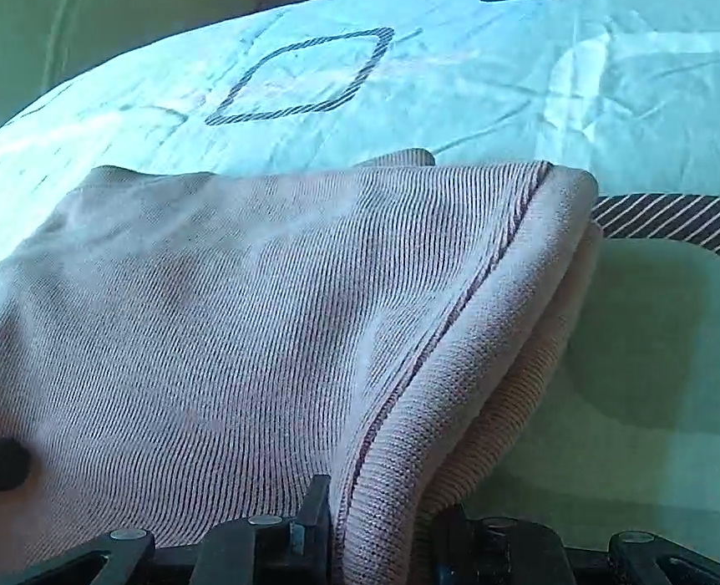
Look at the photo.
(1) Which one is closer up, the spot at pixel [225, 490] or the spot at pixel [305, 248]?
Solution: The spot at pixel [225, 490]
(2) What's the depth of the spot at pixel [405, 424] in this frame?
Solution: About 0.112 meters
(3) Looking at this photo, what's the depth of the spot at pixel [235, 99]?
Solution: About 0.371 meters
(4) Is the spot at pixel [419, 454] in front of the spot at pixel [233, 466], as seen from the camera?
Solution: Yes
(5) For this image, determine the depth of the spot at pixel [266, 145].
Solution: About 0.312 meters
